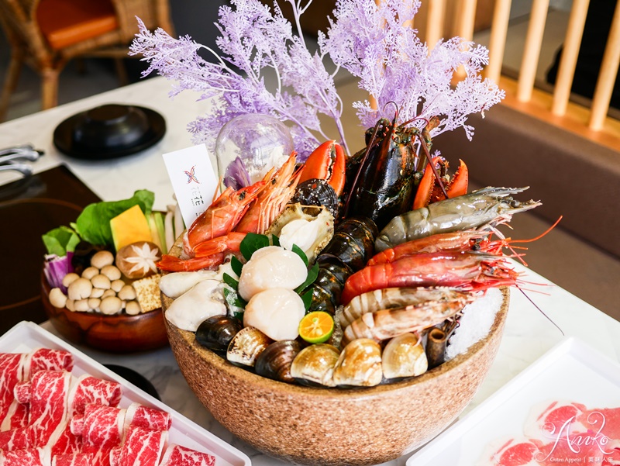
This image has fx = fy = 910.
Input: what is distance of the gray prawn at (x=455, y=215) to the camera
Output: 94.5 cm
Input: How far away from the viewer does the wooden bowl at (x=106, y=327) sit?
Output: 100.8 cm
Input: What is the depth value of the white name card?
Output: 99.8 cm
